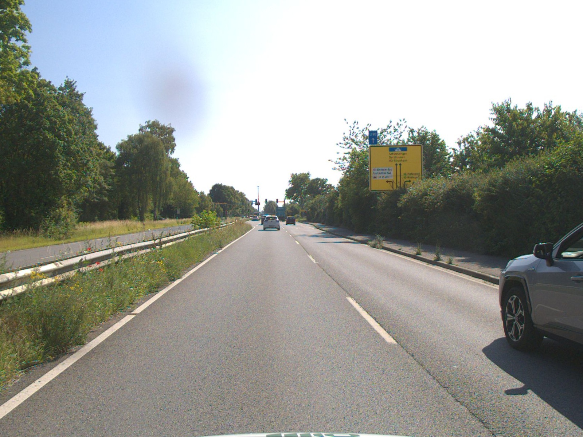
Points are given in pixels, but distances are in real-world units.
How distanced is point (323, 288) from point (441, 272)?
5.54 metres

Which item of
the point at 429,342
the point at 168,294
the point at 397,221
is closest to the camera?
the point at 429,342

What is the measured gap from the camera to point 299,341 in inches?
290

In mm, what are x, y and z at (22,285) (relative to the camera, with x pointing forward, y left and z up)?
(7579, 3489, -825)

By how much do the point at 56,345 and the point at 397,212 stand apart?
33114mm

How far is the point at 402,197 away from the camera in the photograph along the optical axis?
3546 cm

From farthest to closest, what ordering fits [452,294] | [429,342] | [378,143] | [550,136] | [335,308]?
1. [378,143]
2. [550,136]
3. [452,294]
4. [335,308]
5. [429,342]

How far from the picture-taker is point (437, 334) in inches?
309

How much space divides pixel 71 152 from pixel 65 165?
1.73 m

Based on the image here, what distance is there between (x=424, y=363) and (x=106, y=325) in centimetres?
435

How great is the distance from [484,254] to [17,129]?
33.6 m

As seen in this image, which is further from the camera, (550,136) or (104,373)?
(550,136)

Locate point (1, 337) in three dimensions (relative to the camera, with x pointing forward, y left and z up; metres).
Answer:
(6.05, 3.01, -1.18)

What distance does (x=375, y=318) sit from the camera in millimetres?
8897

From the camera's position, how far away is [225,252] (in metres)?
24.4

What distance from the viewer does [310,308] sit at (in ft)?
32.2

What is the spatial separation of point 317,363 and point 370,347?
112 centimetres

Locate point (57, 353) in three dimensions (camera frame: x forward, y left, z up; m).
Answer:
(6.17, 2.47, -1.35)

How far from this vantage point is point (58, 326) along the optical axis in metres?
6.37

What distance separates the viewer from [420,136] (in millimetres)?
46209

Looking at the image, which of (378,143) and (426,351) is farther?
(378,143)

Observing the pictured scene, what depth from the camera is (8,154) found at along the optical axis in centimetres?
4164

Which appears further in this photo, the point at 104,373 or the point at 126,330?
the point at 126,330
